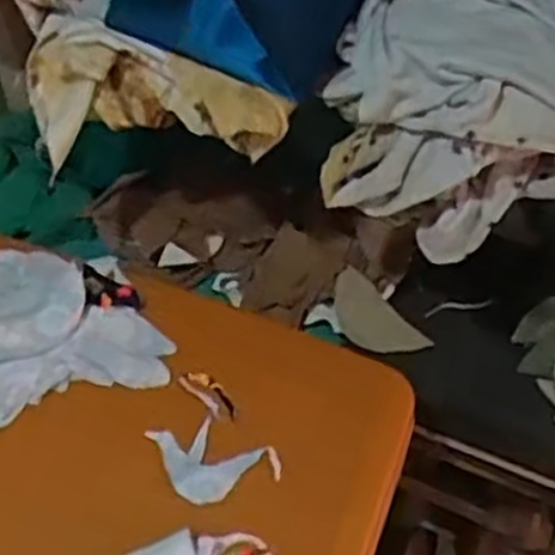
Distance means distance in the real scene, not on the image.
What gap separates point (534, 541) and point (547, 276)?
11.16 inches

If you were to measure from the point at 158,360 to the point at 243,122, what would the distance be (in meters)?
0.196

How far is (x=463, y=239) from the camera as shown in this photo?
2.159ft

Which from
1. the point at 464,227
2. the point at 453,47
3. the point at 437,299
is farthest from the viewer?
the point at 437,299

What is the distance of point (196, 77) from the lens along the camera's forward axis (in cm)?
68.8

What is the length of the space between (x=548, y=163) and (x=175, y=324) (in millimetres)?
319

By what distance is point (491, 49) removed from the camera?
58.1 centimetres

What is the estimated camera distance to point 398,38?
2.026 ft

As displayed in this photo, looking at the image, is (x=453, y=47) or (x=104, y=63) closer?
(x=453, y=47)

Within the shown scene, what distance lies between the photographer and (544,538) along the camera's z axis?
93.0 cm

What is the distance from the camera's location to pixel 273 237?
0.940 m

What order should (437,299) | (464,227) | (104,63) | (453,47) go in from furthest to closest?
(437,299), (104,63), (464,227), (453,47)

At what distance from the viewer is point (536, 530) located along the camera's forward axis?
0.926 meters

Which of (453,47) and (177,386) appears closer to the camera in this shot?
(453,47)

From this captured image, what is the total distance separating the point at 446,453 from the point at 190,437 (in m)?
0.249

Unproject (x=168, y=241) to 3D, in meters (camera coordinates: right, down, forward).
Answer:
(-0.111, -0.038, 0.926)

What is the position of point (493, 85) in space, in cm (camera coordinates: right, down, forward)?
(14.2, -12.6, 57.7)

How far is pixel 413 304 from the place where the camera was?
0.862 m

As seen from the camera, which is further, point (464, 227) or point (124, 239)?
point (124, 239)

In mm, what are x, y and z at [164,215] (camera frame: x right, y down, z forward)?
(-116, -64, 932)

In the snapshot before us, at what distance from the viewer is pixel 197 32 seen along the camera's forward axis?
66.6cm

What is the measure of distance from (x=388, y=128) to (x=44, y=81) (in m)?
0.303

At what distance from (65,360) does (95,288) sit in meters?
0.072
